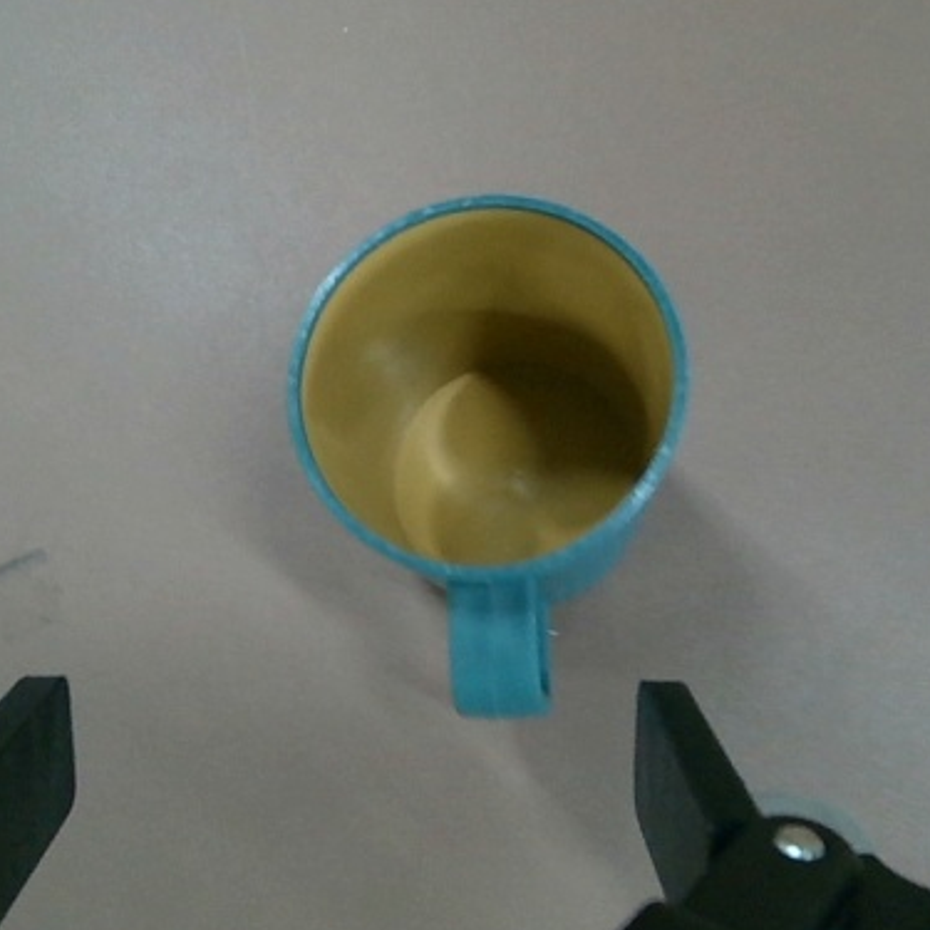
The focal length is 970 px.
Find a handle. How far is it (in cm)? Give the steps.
Position in the image: (497, 621)
Edges: (496, 585), (501, 716)
Span in the image = √((501 − 496)² + (716 − 585)²) = 131 px
Physical span ≈ 2.7 cm
Distance from the camera = focal length × physical span ÷ span in the image = 970 × 2.7 ÷ 131 = 20.0 cm
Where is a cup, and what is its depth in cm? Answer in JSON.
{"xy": [487, 385], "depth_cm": 29.6}
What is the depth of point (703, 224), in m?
0.306
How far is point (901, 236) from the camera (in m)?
0.294
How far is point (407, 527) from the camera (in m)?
0.285
